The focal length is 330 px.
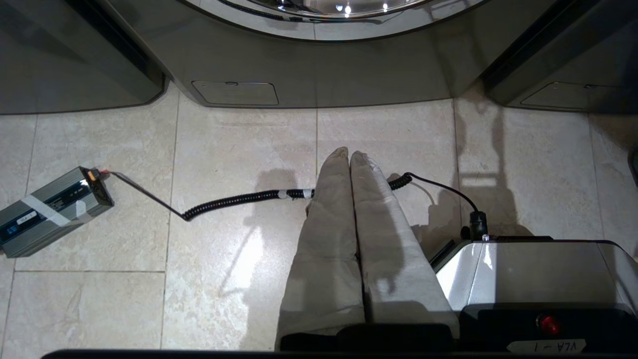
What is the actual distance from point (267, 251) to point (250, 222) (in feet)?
0.244

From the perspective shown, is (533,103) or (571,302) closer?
(571,302)

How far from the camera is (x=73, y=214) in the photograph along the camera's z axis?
0.694 m

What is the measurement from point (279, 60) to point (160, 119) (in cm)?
38.4

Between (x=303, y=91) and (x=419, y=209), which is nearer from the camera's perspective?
(x=303, y=91)

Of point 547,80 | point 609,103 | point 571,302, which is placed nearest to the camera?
point 571,302

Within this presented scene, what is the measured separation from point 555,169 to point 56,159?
1166mm

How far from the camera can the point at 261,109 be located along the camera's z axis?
2.563 feet

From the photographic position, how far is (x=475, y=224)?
0.532 m

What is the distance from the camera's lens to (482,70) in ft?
2.118

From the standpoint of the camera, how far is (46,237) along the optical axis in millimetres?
696

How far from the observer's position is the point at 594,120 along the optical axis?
2.583 feet

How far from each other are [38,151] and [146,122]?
25.4cm

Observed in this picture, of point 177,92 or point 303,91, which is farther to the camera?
point 177,92

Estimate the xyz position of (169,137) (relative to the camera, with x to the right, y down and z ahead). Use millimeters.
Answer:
(-349, -103, 766)

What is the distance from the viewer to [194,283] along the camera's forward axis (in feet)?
2.347

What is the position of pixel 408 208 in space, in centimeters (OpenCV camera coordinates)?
(20.6, 6.1, 75.1)

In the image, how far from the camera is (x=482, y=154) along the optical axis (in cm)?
77.2

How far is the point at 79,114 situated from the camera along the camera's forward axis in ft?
2.531

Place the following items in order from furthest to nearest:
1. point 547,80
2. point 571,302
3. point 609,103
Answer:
point 609,103 > point 547,80 > point 571,302

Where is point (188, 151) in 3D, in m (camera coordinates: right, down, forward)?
(-0.304, -0.071, 0.762)

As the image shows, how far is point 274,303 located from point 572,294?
0.539 m

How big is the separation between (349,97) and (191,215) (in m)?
0.437
